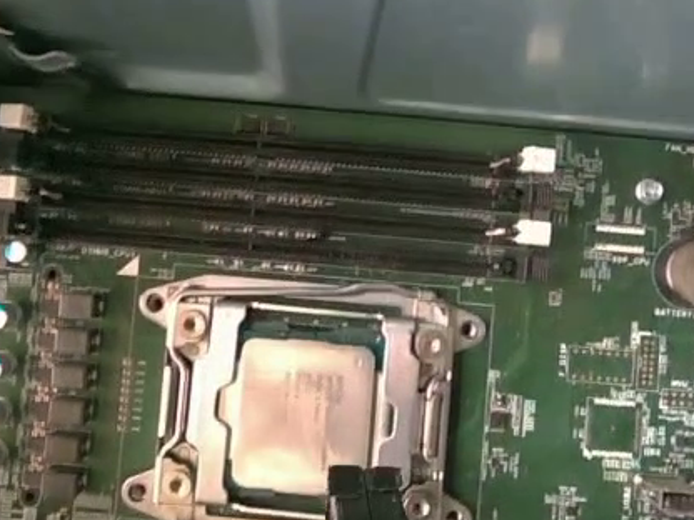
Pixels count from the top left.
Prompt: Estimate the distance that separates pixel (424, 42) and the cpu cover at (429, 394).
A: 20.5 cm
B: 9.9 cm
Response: B

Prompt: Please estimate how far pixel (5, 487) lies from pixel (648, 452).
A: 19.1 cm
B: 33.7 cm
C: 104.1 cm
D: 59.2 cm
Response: A

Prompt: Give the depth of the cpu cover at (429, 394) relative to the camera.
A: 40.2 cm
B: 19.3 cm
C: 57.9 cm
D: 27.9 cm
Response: B

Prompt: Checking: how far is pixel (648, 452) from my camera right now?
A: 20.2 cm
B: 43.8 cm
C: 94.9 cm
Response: A

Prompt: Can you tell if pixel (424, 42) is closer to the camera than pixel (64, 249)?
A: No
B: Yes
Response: B

